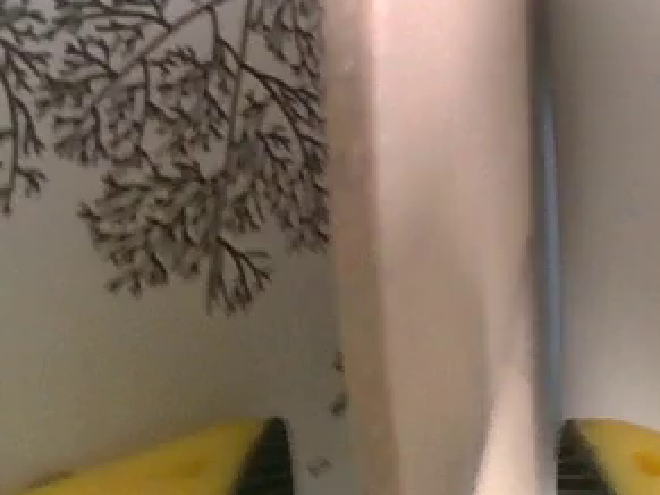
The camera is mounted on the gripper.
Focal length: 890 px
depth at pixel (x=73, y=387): 8.6cm
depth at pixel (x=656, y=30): 10.2cm
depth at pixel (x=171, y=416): 9.5cm
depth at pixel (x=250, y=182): 9.5cm
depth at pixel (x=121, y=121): 8.3cm
